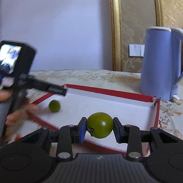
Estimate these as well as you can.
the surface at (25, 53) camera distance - 17.2 centimeters
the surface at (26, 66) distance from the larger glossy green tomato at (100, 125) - 16.1 centimeters
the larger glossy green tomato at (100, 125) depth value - 12.0 centimeters
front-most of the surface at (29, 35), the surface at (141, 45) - the surface at (141, 45)
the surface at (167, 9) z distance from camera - 66.2 centimeters
